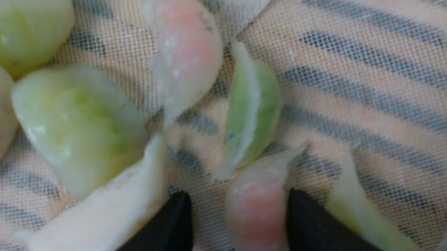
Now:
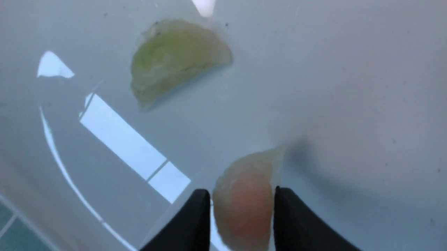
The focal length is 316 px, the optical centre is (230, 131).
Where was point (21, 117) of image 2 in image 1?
out of view
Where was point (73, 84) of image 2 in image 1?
out of view
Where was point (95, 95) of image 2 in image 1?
out of view
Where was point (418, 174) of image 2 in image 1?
out of view
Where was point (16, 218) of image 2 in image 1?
out of view
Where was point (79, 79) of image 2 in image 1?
out of view
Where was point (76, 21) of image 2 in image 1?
out of view
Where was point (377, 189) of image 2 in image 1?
out of view
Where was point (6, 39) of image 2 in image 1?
out of view
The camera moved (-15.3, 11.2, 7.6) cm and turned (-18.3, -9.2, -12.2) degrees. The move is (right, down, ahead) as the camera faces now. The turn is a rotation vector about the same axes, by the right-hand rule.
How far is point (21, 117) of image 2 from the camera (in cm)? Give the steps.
Match in image 1: out of view, so can't triangulate
Estimated depth ≈ 17.6 cm
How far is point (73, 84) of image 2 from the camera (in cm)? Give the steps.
Match in image 1: out of view, so can't triangulate
Estimated depth ≈ 16.5 cm
